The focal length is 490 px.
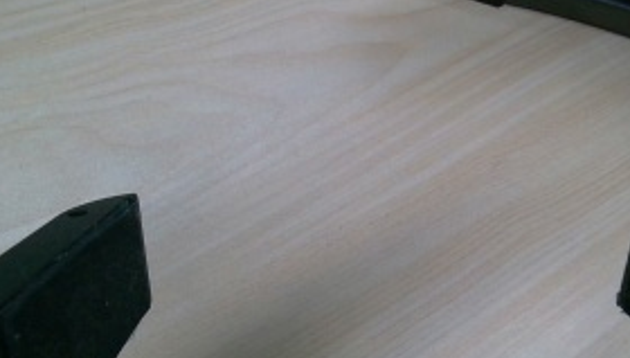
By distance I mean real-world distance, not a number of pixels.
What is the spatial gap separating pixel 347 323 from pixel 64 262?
0.098 metres

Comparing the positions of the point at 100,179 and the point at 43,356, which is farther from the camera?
the point at 100,179

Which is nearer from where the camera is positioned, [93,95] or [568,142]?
[93,95]

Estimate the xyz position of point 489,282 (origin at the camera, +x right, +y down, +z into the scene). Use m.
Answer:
(0.060, 0.036, 0.163)

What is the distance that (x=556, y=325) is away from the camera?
0.529 ft

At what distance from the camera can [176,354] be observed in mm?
138

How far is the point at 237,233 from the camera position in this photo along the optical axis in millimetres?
154

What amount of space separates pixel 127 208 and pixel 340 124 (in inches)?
4.04

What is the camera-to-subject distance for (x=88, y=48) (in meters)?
0.168

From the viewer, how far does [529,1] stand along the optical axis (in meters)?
0.210

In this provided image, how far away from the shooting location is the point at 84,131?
15.7 cm

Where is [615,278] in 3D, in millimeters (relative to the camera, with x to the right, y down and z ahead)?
(113, 37, 173)

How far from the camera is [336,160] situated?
0.170 metres

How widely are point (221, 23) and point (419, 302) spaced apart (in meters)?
0.120

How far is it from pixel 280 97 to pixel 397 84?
4.6 cm

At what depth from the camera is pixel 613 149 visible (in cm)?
19.6

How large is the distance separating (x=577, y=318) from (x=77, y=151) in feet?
0.575

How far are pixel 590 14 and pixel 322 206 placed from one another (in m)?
0.154

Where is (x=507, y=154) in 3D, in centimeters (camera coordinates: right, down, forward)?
(7.5, -1.0, 18.5)

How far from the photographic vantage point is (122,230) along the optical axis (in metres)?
0.083

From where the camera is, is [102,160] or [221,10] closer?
[102,160]

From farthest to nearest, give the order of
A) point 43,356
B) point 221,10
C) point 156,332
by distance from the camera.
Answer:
point 221,10 > point 156,332 > point 43,356

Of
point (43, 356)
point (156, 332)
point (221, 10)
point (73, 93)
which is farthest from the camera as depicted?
point (221, 10)
